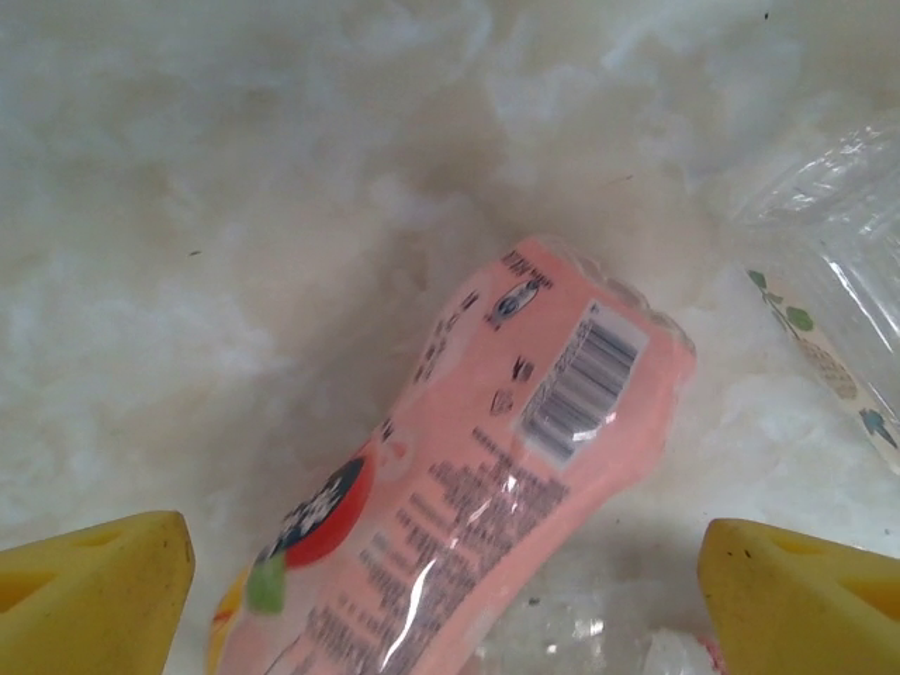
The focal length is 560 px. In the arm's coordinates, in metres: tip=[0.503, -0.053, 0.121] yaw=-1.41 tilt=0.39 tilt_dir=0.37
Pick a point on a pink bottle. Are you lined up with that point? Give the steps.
Pink bottle: pixel (521, 466)
Where the gripper would land: (459, 468)
Offset right in the image ≈ 0.015 m
Offset up in the image ≈ 0.003 m
Image right, in the arm's axes = (cos(yaw), sin(yaw)) = (cos(-1.41), sin(-1.41)) = (0.160, -0.987)
Image up, in the arm's axes = (-sin(yaw), cos(yaw)) = (0.987, 0.160)
Move = offset right · image right + offset up · image up = 0.015 · (0.160, -0.987) + 0.003 · (0.987, 0.160) = (0.005, -0.014) m
Goal = tip + move = (0.503, -0.053) + (0.005, -0.014) = (0.508, -0.067) m
Distance to move = √(0.005² + (-0.014)²) = 0.015 m
Lined up (within 0.02 m)? 0.015 < 0.02, so yes
